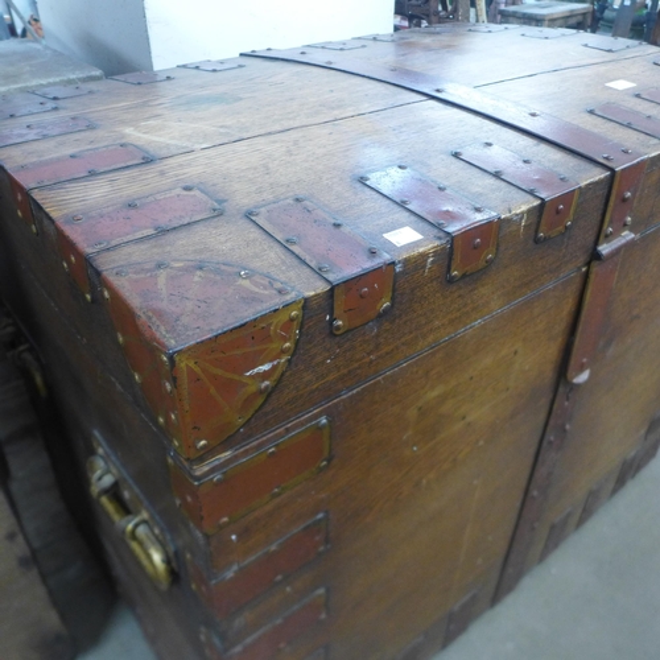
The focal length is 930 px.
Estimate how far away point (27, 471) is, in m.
1.149
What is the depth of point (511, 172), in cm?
83.3
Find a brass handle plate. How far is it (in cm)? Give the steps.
Pixel: (130, 522)
Edges: (89, 458), (169, 585)
Apparent size = sqrt((169 - 89)^2 + (585 - 458)^2) = 150 px
Actual size: about 14.0 cm
Distance = focal length * actual size / apparent size = 930 * 14.0 / 150 = 86.8 cm
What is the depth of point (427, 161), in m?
0.850
